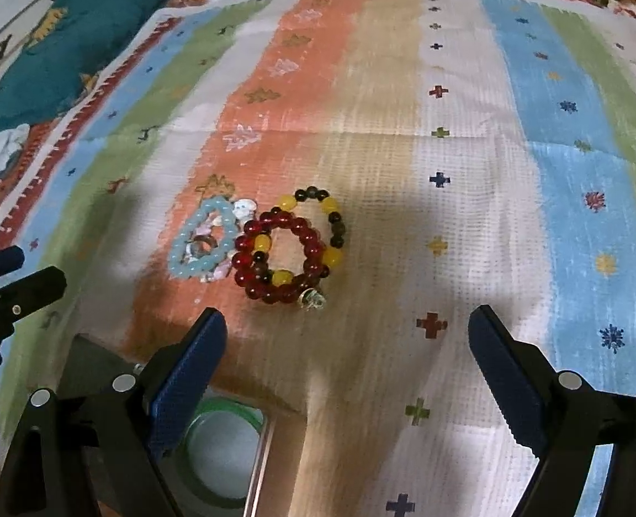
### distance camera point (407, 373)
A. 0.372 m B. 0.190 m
B.

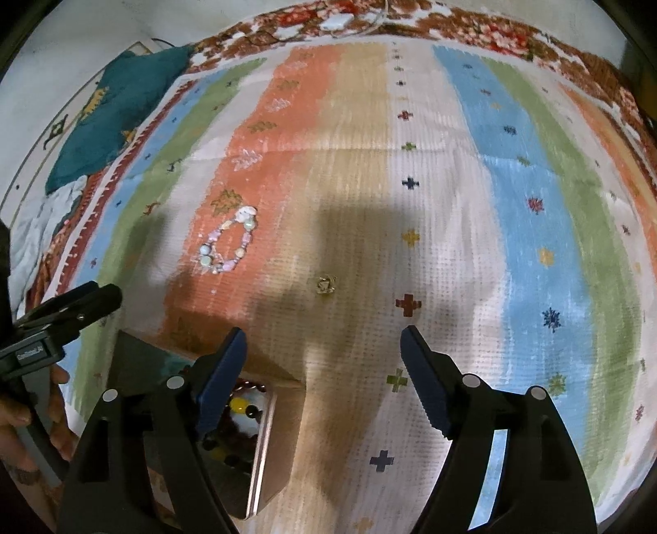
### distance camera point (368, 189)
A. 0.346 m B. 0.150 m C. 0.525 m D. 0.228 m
D.

